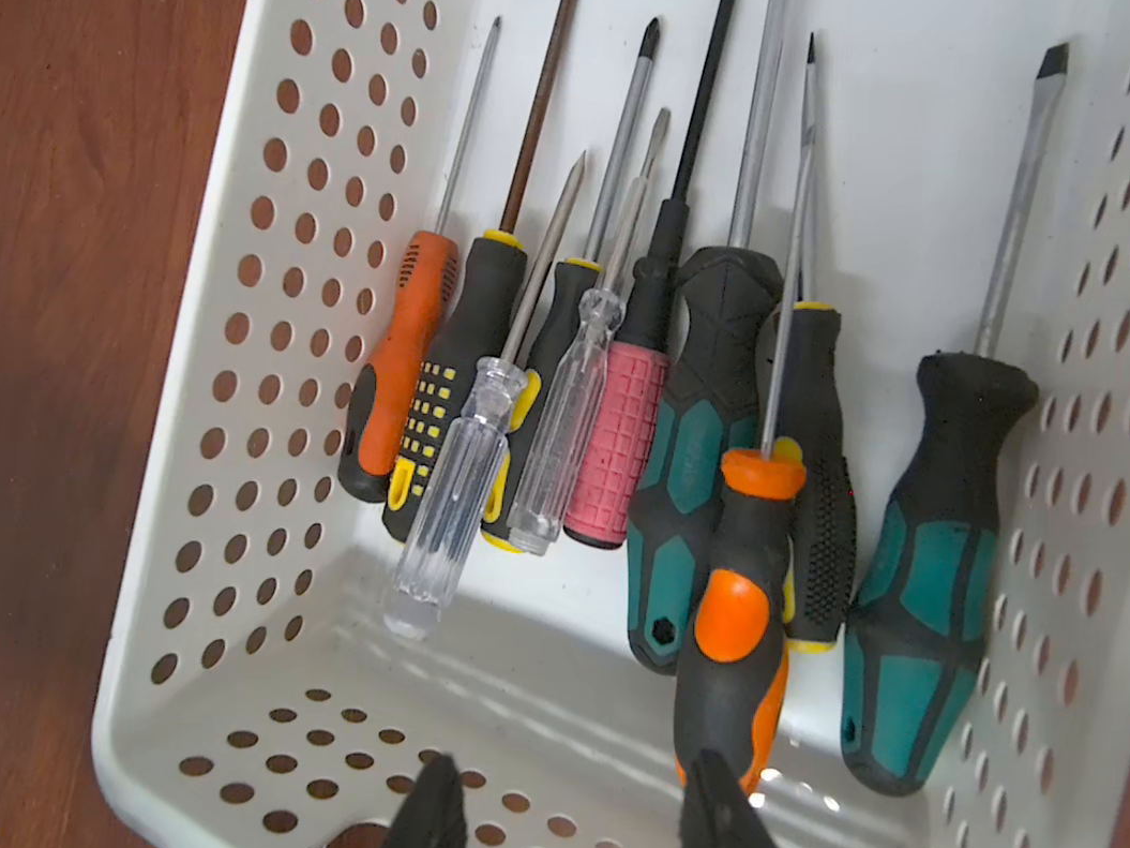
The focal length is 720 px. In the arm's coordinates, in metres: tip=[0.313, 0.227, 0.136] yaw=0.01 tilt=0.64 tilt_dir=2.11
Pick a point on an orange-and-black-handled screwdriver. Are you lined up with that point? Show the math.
Orange-and-black-handled screwdriver: at (732, 655)
Going straight down, the gripper lands at: (694, 636)
Gap right in the image: about 0.009 m
Gap up in the image: about -0.002 m
Image right, in the arm's axes = (cos(yaw), sin(yaw)) = (cos(0.01), sin(0.01)) = (1.000, 0.010)
Image up, in the arm's axes = (-sin(yaw), cos(yaw)) = (-0.010, 1.000)
Move = gap right * image right + gap up * image up = 0.009 * (1.000, 0.010) + (-0.002) * (-0.010, 1.000) = (0.009, -0.002) m
New position = tip + move = (0.313, 0.227) + (0.009, -0.002) = (0.322, 0.225) m
Length of the move = sqrt(0.009^2 + (-0.002)^2) = 0.009 m
Lined up (within 0.02 m)? 0.009 < 0.02, so yes
